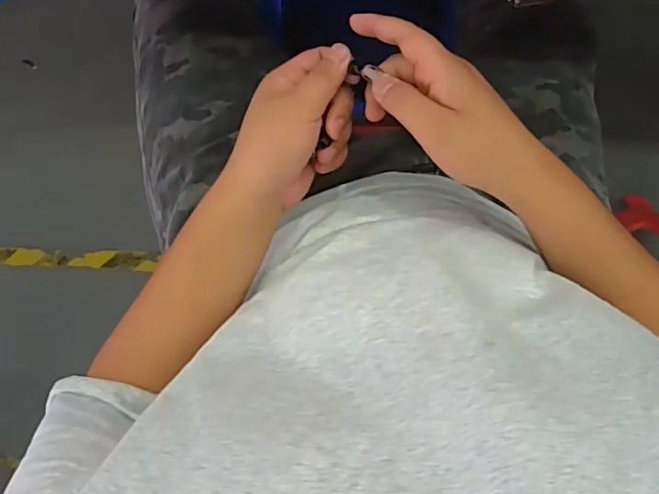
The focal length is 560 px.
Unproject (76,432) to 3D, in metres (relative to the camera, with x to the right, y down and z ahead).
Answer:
(-0.162, 0.119, 0.321)

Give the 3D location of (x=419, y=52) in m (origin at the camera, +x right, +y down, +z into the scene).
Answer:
(0.060, -0.131, 0.360)

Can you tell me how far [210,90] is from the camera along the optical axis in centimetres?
52.5

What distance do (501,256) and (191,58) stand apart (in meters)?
0.357

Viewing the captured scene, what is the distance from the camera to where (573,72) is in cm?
60.5

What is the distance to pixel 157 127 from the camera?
54.3 centimetres

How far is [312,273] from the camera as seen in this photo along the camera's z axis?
401mm

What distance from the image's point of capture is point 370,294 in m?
0.359

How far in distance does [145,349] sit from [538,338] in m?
0.269

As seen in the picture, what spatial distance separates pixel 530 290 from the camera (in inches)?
14.21

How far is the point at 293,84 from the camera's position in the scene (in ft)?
1.301

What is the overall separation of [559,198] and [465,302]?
108mm

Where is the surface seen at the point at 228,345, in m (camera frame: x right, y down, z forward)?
(-0.069, 0.067, 0.378)

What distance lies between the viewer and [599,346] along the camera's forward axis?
29.7 centimetres

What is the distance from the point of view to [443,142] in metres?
0.355
